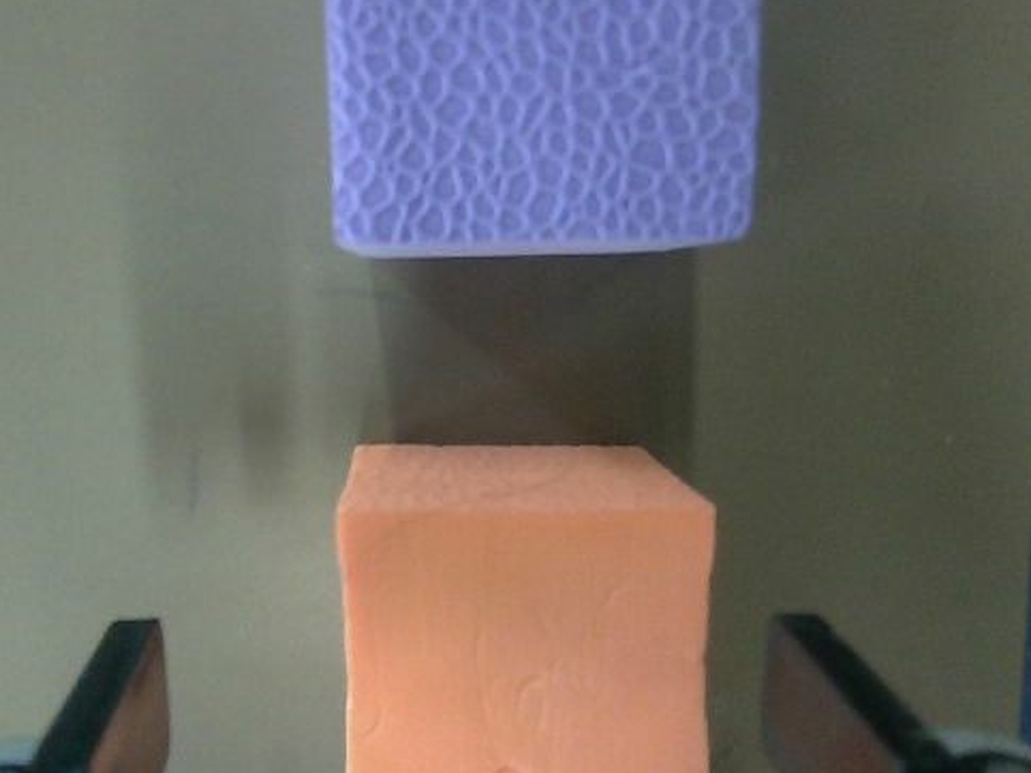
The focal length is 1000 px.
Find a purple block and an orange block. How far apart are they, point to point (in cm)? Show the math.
Purple block: at (542, 48), depth ≈ 13.5 cm
Orange block: at (525, 583), depth ≈ 15.1 cm
Offset in the image plane ≈ 7.5 cm
Depth offset = 15.1 - 13.5 = 1.6 cm
Total distance = √(offset in the image plane² + depth offset²) = √(7.5² + 1.6²) = 7.7 cm
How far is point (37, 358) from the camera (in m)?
0.206
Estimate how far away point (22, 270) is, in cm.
20.4
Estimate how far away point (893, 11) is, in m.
0.190
